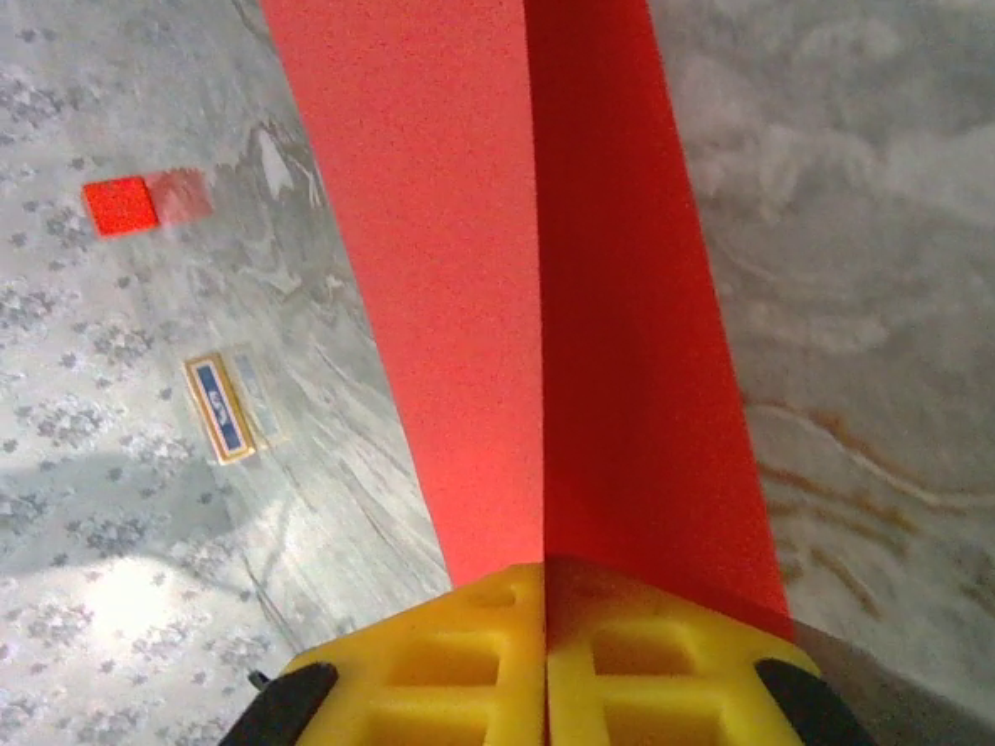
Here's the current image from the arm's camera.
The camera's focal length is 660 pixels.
the creased paper located at (505, 192) in-plane end effector correction - left: 0.2 inches, up: 2.1 inches
the creased paper located at (505, 192) ahead of fingertips along the approach axis - 0.8 inches
sideways move to the card located at (221, 407) - left: 6.8 inches
end effector approach distance the card located at (221, 407) - 9.3 inches
